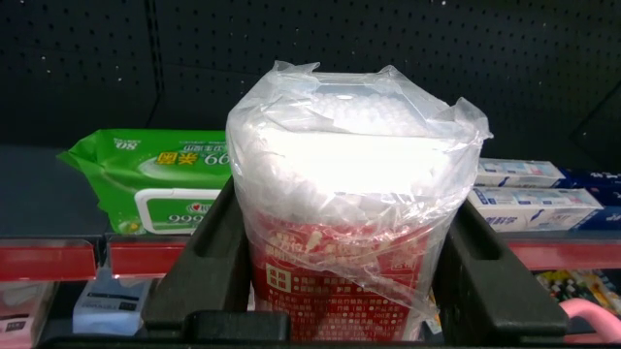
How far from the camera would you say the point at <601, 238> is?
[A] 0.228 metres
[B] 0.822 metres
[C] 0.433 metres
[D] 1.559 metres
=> [C] 0.433 metres
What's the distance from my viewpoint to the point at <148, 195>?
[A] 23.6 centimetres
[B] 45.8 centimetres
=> [A] 23.6 centimetres
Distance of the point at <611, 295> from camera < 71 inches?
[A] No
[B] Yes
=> [B] Yes
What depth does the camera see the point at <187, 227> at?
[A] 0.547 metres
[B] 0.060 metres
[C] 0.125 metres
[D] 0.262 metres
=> [D] 0.262 metres
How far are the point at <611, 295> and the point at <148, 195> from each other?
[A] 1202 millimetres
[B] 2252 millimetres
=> [A] 1202 millimetres
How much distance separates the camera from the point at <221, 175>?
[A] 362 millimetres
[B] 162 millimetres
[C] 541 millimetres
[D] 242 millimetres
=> [D] 242 millimetres
